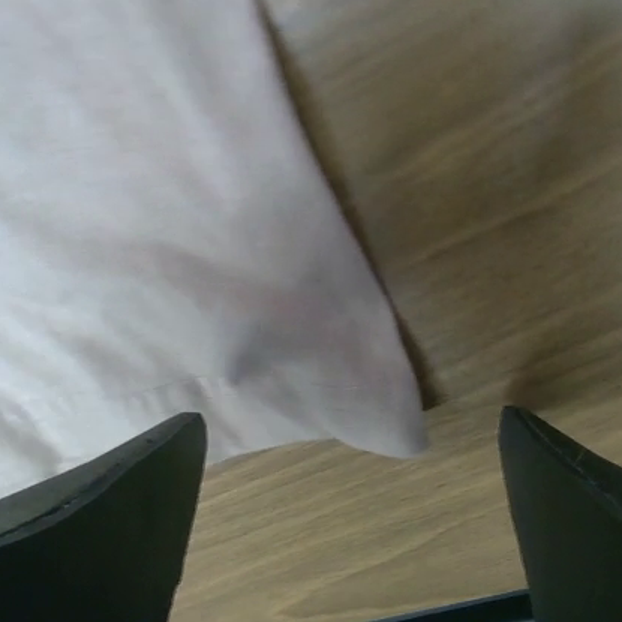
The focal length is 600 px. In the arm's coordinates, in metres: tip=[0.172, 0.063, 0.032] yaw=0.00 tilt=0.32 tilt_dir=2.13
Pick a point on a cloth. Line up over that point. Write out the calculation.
Cloth: at (123, 252)
Spot straight below the gripper: (360, 390)
Gap right in the image: about -0.057 m
Gap up in the image: about 0.038 m
Image right, in the arm's axes = (cos(yaw), sin(yaw)) = (cos(0.00), sin(0.00)) = (1.000, 0.000)
Image up, in the arm's axes = (-sin(yaw), cos(yaw)) = (0.000, 1.000)
Move = gap right * image right + gap up * image up = -0.057 * (1.000, 0.000) + 0.038 * (0.000, 1.000) = (-0.057, 0.038) m
Goal = tip + move = (0.172, 0.063) + (-0.057, 0.038) = (0.115, 0.101) m
Distance to move = sqrt((-0.057)^2 + 0.038^2) = 0.069 m
Lined up already (within 0.02 m)? 0.069 >= 0.02, so no
